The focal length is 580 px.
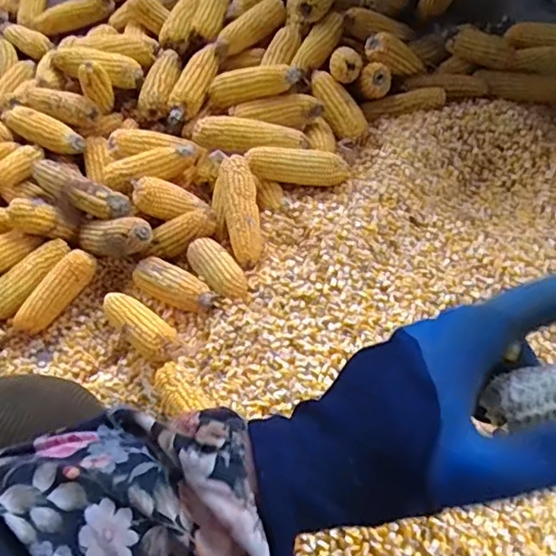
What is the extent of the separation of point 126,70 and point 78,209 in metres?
0.303

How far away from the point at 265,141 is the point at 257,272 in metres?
0.250

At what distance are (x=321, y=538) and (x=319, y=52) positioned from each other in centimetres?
85.6

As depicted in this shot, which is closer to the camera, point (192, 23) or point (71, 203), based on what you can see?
point (71, 203)

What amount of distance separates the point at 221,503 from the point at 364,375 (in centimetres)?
10.4

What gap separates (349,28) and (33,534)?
1.091 meters

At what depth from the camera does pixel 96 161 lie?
3.442 feet

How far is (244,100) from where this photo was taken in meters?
1.038

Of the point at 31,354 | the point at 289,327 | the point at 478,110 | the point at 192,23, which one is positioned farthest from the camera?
the point at 192,23

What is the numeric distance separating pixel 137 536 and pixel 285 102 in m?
0.850

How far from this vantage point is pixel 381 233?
891 mm

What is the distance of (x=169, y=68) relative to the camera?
1115mm

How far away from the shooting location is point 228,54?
3.682ft

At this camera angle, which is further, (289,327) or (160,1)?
(160,1)

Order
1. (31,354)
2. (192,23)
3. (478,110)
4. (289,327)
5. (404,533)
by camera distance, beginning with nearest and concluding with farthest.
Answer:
(404,533) → (289,327) → (31,354) → (478,110) → (192,23)

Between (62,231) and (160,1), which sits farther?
(160,1)

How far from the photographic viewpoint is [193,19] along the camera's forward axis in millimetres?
1162

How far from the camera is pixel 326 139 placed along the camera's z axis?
1006 mm

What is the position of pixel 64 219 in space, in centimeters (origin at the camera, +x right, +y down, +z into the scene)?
(-35.6, -9.7, 97.1)

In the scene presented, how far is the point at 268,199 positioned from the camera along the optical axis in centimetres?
95.1

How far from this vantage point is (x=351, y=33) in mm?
1138

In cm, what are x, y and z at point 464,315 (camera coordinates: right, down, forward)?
(9.8, 2.0, 30.4)

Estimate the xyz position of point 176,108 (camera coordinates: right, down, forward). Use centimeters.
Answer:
(-18.6, -31.0, 106.6)
